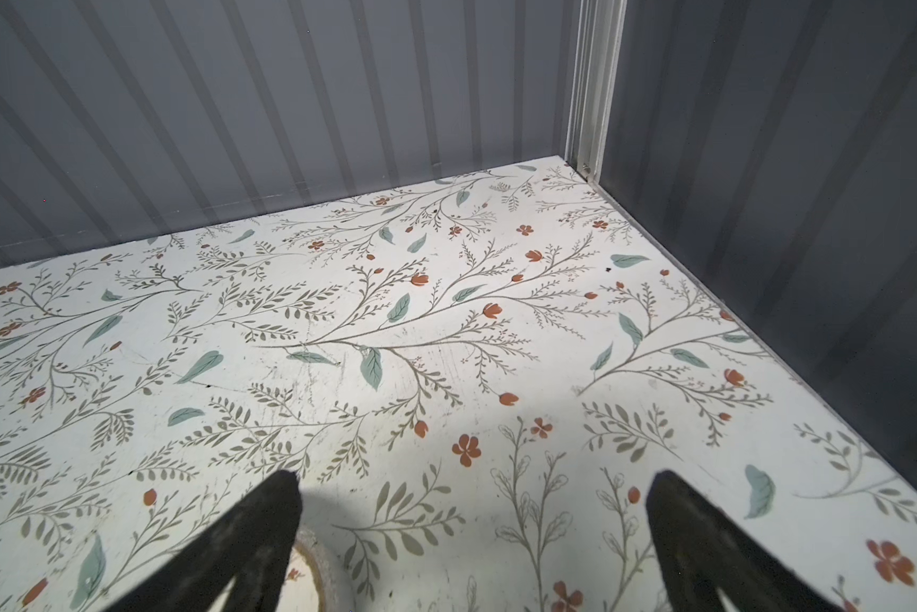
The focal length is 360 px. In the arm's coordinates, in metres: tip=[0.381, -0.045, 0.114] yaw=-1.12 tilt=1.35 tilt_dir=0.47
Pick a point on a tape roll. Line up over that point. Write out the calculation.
Tape roll: at (314, 571)
Spot straight below the gripper: (484, 596)
Error right in the image ≈ -0.071 m
Error up in the image ≈ 0.004 m
Image right, in the arm's axes = (cos(yaw), sin(yaw)) = (cos(-1.12), sin(-1.12)) = (0.436, -0.900)
Image up, in the arm's axes = (-sin(yaw), cos(yaw)) = (0.900, 0.436)
Move = error right × image right + error up × image up = -0.071 × (0.436, -0.900) + 0.004 × (0.900, 0.436) = (-0.027, 0.066) m
Goal = tip + move = (0.381, -0.045) + (-0.027, 0.066) = (0.354, 0.021) m
Length of the move = √((-0.027)² + 0.066²) = 0.071 m
Lined up to begin with (within 0.02 m)? 0.071 ≥ 0.02, so no
